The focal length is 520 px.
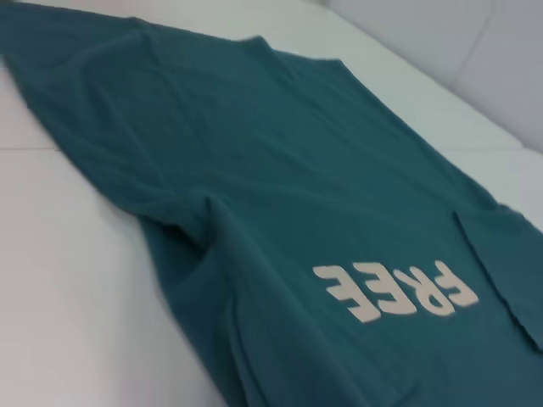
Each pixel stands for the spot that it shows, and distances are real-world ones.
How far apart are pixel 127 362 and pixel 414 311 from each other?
0.215 m

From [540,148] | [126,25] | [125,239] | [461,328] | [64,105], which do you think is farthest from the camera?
[540,148]

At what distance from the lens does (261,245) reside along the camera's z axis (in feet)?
1.256

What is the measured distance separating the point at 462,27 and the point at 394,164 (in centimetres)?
50.3

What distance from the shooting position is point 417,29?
1.027 m

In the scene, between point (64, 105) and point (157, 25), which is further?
point (157, 25)

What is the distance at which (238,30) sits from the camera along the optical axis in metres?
0.806

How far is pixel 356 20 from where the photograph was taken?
1129 millimetres

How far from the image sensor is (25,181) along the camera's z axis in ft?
1.150

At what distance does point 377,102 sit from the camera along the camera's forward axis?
74.7 cm

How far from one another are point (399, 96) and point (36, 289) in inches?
26.90

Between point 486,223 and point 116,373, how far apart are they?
428mm

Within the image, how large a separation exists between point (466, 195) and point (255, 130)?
0.255 meters

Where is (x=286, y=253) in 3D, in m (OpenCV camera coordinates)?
(0.015, 0.035, 0.385)

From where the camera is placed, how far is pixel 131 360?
0.270 m

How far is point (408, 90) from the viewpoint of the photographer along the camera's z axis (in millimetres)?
881

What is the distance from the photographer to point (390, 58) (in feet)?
3.350

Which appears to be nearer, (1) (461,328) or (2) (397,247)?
(1) (461,328)

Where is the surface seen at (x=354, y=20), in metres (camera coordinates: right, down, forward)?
(0.192, -0.406, 1.135)

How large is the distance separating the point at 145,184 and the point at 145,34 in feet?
1.030

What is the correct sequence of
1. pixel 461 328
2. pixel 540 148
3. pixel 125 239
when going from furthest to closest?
pixel 540 148, pixel 461 328, pixel 125 239

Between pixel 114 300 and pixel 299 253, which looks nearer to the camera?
pixel 114 300

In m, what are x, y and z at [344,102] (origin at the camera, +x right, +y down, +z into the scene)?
(0.106, -0.143, 0.706)
